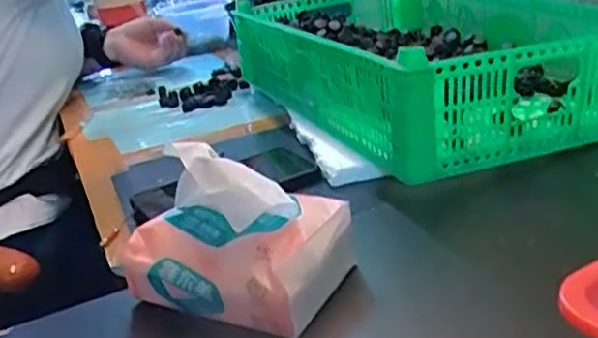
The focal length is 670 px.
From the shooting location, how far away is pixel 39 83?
0.948 meters

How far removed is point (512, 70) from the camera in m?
0.562

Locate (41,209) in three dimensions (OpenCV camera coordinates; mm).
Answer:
(-358, 56, 930)

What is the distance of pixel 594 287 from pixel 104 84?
0.946m

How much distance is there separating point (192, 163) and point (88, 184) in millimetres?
487

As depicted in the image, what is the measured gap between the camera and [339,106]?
27.45 inches

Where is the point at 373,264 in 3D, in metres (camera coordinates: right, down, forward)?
(0.057, 0.072, 0.510)

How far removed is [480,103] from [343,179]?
0.456ft

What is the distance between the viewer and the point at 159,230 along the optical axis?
46.6 centimetres

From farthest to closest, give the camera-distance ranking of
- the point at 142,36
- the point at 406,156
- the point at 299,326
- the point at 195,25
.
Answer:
1. the point at 195,25
2. the point at 142,36
3. the point at 406,156
4. the point at 299,326

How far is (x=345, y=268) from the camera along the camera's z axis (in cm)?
46.9

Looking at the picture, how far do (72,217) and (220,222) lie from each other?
21.81 inches

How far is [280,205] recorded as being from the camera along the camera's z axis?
42.9cm

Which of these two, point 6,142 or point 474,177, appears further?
point 6,142

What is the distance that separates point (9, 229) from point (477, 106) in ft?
2.101

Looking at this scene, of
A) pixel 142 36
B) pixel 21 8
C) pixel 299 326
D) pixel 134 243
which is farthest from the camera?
pixel 142 36

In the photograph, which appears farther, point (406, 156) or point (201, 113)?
point (201, 113)

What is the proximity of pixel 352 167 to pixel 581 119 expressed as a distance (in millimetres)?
212

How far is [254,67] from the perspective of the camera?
89.8cm

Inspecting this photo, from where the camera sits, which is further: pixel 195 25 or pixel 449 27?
pixel 195 25

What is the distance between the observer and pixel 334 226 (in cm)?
45.0

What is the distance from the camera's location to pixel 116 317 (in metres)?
0.463

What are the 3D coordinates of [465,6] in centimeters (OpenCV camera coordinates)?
(22.3, -21.7, 89.5)
